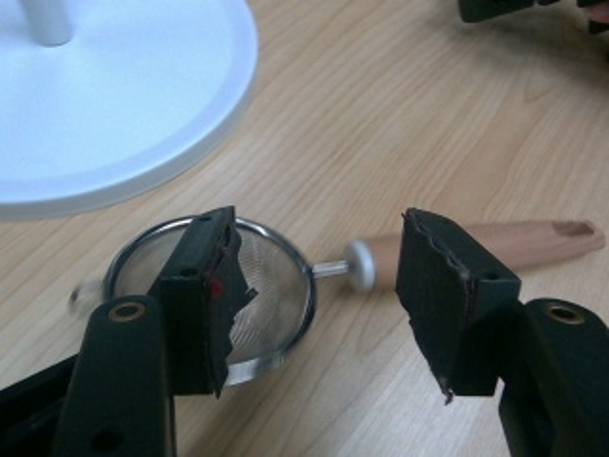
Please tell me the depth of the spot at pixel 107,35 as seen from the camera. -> As far as I can tell, the spot at pixel 107,35 is 21.1 cm from the camera.
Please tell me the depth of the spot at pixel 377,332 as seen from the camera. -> As far as I can tell, the spot at pixel 377,332 is 16.5 cm from the camera.
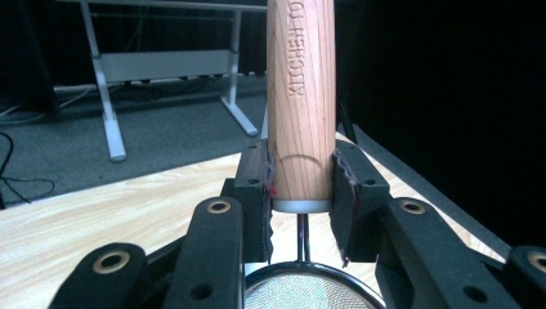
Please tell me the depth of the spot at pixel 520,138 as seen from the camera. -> As far as I can tell, the spot at pixel 520,138 is 111.1 cm from the camera.
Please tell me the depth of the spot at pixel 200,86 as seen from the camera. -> As far as I can tell, the spot at pixel 200,86 is 209.3 cm from the camera.
